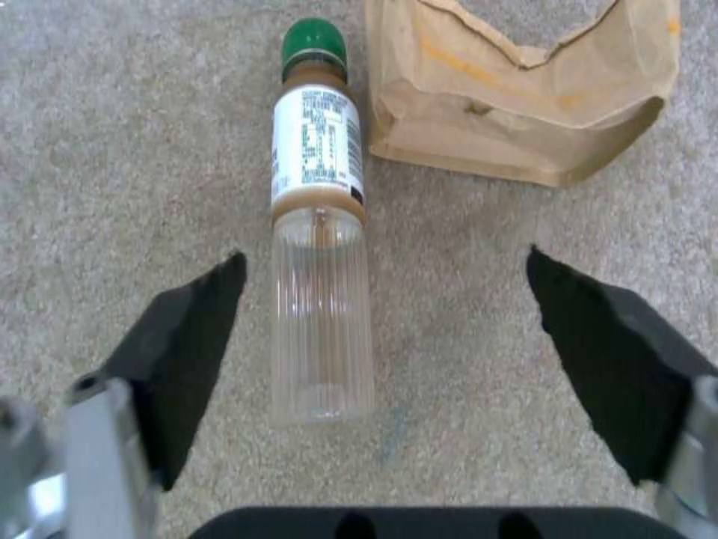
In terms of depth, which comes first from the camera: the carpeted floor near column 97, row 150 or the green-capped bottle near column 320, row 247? The green-capped bottle
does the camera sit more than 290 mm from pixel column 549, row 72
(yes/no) No
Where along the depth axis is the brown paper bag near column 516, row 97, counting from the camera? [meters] 0.191 m
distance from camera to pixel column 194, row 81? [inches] 9.6 in
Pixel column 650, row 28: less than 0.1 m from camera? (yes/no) No
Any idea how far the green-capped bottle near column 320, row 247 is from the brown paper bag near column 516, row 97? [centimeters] 11.9 cm
